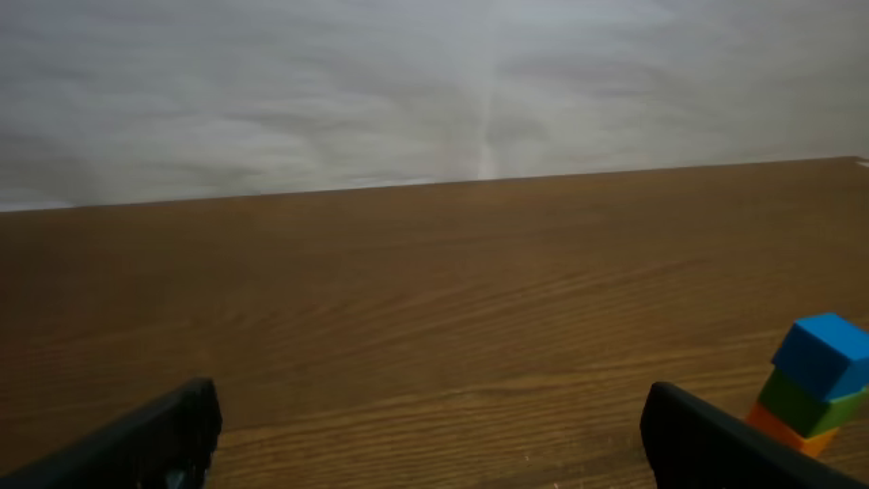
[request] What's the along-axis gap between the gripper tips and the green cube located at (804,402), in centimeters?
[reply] 9.8
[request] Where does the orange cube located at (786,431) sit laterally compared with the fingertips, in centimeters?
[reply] right: 17.9
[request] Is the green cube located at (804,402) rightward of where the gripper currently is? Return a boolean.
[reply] true
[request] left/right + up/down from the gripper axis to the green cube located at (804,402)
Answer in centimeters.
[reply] right: 17.9 and down: 8.9
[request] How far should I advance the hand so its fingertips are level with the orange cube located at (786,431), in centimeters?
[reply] 9.8
